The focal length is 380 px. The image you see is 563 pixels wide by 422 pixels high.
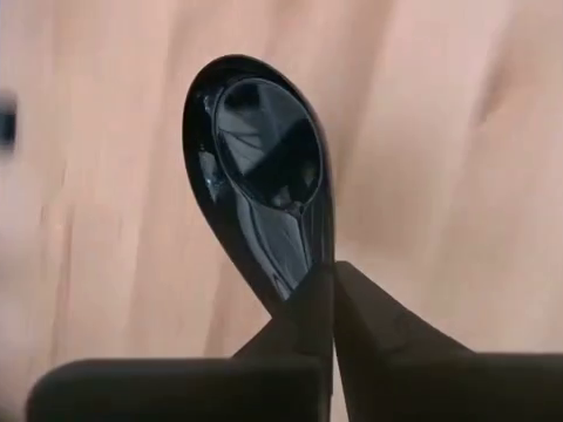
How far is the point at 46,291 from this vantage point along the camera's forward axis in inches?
8.53

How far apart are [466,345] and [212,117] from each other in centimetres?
13.4

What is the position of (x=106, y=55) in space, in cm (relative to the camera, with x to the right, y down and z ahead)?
(-8.5, -7.5, 18.6)

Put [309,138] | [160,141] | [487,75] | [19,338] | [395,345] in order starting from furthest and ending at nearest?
[19,338] → [160,141] → [487,75] → [309,138] → [395,345]

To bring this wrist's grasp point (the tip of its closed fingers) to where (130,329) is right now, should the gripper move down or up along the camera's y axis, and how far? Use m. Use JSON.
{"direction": "down", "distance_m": 0.044}

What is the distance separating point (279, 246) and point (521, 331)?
0.108m

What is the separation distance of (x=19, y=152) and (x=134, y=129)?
0.074 m

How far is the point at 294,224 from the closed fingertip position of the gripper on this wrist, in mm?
20

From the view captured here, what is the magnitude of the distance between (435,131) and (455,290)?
6.5cm

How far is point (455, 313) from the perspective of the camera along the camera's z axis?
15.4 centimetres

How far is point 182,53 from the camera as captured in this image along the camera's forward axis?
0.573 ft

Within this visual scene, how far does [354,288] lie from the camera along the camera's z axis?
0.280ft

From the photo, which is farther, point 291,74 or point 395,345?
point 291,74

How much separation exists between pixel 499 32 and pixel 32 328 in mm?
276

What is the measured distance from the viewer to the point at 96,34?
0.187m

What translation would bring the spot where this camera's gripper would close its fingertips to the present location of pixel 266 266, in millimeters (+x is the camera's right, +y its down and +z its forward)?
(-19, -2, 11)

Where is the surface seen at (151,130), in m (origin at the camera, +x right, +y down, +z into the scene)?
(-0.062, -0.038, 0.184)

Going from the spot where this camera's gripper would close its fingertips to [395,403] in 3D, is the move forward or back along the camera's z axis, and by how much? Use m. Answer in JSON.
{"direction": "back", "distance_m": 0.053}

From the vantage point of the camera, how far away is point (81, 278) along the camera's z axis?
0.208 meters

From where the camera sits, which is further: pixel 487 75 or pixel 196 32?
pixel 196 32

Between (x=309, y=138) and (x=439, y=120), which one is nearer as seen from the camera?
(x=309, y=138)

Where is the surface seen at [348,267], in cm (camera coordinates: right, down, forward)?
(1.8, 1.5, 10.1)

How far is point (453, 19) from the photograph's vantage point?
0.141 meters

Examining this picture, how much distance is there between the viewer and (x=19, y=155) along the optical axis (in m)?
0.210

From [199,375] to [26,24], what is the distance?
232 millimetres

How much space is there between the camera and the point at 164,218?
0.617 ft

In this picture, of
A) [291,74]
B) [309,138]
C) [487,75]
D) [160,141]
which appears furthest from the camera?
[160,141]
